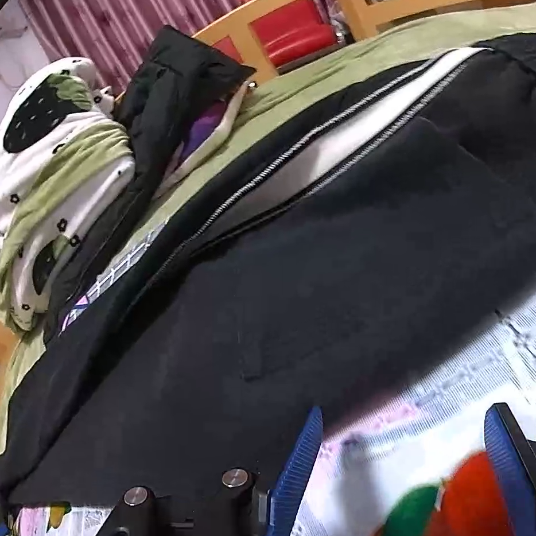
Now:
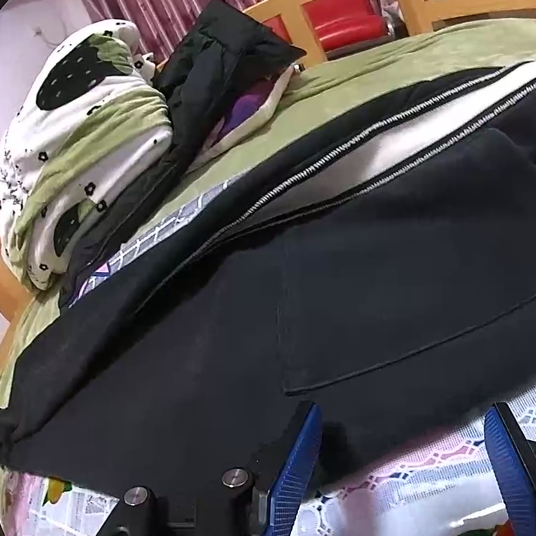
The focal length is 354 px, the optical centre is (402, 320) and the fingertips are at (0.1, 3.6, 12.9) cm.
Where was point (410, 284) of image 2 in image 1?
[348, 268]
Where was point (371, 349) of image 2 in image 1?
[313, 329]
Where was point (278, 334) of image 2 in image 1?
[237, 330]
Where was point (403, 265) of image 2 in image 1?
[343, 253]
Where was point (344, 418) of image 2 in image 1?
[296, 396]
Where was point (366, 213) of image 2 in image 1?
[312, 212]
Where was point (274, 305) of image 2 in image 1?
[233, 306]
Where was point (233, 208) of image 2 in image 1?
[190, 224]
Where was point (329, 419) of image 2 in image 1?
[283, 400]
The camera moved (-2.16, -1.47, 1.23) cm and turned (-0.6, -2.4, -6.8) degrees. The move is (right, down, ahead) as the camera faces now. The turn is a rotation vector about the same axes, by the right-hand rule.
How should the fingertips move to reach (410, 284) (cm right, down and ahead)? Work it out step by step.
Same point in image 1: (348, 268)
Lens distortion: small
With the camera's turn undone = (348, 268) rotated by (0.6, 2.4, 6.8) degrees = (370, 259)
Parallax in x = 370 − 410 = -40 px
Pixels from centre = 370 − 402 = -32 px
Depth = (focal length × move right − pixels from centre × move ahead) / parallax = (354 × (-2.16) − (-32) × 1.23) / (-40) = (-764.64 − (-39.36)) / (-40) = -725.28 / (-40) = 18.1 cm
Right of the camera = (x − centre x) × depth / focal length = (410 − 402) × 18.1 / 354 = 0.4 cm
Down from the camera = (y − centre y) × depth / focal length = (284 − 320) × 18.1 / 354 = -1.8 cm
From the fingertips = (right, down, depth) − fingertips = (0.4, -1.8, 18.1) − (0.1, 3.6, 12.9) = (0.3, -5.4, 5.2) cm
Is that point where the fingertips would close? no
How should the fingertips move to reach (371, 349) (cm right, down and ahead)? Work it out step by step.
Same point in image 1: (313, 329)
Lens distortion: small
With the camera's turn undone = (313, 329) rotated by (0.6, 2.4, 6.8) degrees = (328, 316)
Parallax in x = 328 − 371 = -43 px
Pixels from centre = 328 − 402 = -74 px
Depth = (focal length × move right − pixels from centre × move ahead) / parallax = (354 × (-2.16) − (-74) × 1.23) / (-43) = (-764.64 − (-91.02)) / (-43) = -673.62 / (-43) = 15.7 cm
Right of the camera = (x − centre x) × depth / focal length = (371 − 402) × 15.7 / 354 = -1.4 cm
Down from the camera = (y − centre y) × depth / focal length = (349 − 320) × 15.7 / 354 = 1.3 cm
From the fingertips = (right, down, depth) − fingertips = (-1.4, 1.3, 15.7) − (0.1, 3.6, 12.9) = (-1.5, -2.3, 2.8) cm
Is that point where the fingertips would close? no
